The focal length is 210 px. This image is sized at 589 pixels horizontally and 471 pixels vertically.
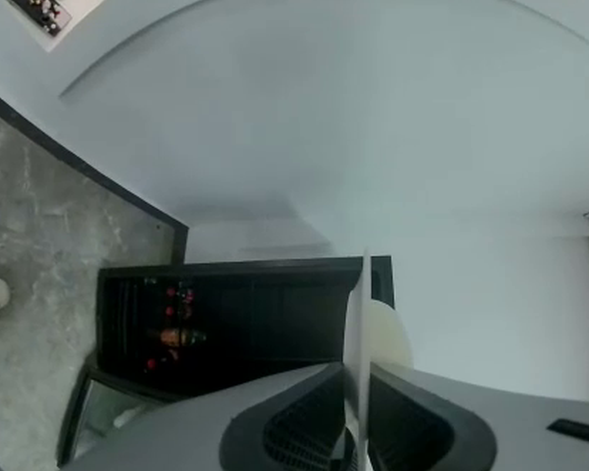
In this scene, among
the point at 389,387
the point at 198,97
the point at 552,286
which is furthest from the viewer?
the point at 552,286

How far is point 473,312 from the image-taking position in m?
0.700

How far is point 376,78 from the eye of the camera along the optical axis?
1.152ft

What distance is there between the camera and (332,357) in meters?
0.650

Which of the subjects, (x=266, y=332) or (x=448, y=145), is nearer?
(x=448, y=145)

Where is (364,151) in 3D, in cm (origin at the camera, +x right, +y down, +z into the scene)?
(18.0, -23.1, 54.4)

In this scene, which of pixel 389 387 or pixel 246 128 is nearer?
pixel 389 387

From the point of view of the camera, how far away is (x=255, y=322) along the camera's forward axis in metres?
0.736

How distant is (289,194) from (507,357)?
124.5cm

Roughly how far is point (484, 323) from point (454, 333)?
6.65 inches

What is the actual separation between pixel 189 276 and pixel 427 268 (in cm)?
89.1

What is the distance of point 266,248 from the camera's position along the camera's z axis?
942 millimetres

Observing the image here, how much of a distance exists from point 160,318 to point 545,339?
1.757 m

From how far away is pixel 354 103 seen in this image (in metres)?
0.412

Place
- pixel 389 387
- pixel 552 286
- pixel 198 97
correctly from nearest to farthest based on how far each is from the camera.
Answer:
pixel 389 387 < pixel 198 97 < pixel 552 286

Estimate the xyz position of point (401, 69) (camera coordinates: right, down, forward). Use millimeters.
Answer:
(177, -320, 319)

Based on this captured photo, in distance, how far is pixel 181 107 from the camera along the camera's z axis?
446 millimetres

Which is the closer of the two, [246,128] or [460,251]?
[246,128]

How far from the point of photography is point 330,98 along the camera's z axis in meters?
0.413

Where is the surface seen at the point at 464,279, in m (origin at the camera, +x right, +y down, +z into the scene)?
(0.753, 0.190, 0.749)

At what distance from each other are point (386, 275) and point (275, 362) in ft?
1.676

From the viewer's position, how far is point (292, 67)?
14.09 inches

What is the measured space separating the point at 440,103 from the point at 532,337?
120.3 cm
